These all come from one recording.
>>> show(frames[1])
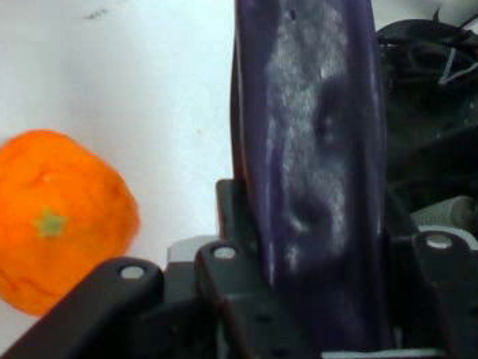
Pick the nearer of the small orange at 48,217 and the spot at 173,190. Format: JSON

{"value": "small orange at 48,217"}

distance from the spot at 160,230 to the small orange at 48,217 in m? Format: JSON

{"value_m": 0.062}

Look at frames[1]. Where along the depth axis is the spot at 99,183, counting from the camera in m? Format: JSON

{"value_m": 0.259}

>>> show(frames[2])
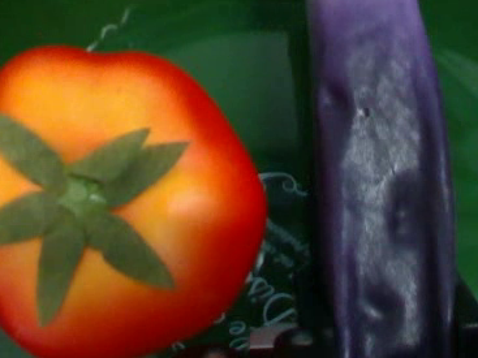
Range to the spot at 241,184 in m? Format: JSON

{"value_m": 0.158}

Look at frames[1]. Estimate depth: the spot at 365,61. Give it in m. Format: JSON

{"value_m": 0.170}

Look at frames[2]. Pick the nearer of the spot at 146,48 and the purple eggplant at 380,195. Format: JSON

{"value": "purple eggplant at 380,195"}

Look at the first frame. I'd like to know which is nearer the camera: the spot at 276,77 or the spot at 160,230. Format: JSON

{"value": "spot at 276,77"}

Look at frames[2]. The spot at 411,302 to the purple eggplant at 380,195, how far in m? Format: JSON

{"value_m": 0.023}

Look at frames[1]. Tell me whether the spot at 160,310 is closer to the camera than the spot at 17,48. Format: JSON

{"value": true}

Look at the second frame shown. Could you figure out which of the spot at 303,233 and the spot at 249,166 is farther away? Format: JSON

{"value": "spot at 303,233"}

